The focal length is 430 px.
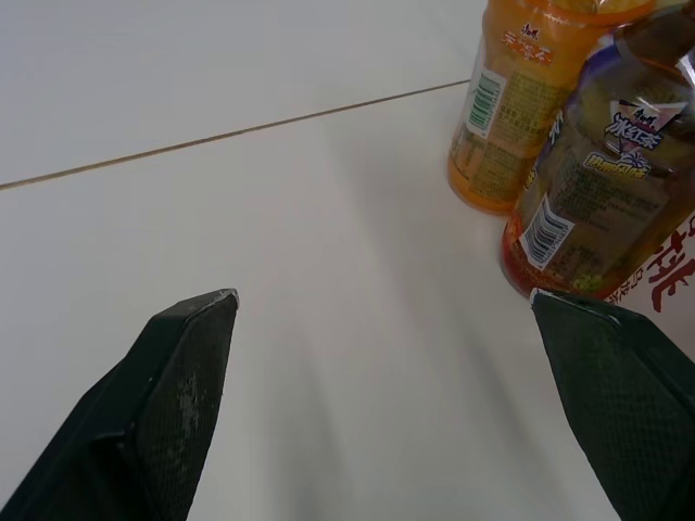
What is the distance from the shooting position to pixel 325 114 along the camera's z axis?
0.29 meters

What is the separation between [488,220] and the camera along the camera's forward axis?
24.9 centimetres

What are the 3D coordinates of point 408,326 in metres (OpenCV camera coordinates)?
(0.028, 0.032, 0.212)

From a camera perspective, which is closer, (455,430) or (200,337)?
(200,337)

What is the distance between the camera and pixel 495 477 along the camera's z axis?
0.17 metres

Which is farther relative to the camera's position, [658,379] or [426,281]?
[426,281]

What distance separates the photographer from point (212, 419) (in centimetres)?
8.2

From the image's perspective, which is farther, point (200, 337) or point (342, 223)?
point (342, 223)

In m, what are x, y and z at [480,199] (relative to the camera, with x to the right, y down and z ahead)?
(0.074, -0.036, 0.247)

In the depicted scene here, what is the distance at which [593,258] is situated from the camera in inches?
7.00

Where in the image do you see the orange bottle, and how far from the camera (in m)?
(527,97), 0.186 m

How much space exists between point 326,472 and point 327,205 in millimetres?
143

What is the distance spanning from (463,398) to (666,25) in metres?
0.16

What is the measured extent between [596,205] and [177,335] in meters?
0.15

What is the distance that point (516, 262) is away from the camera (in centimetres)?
21.5

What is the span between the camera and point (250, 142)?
0.918 feet

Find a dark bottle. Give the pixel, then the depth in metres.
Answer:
(604, 185), 0.152 metres

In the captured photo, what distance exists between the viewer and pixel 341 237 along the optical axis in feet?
0.79
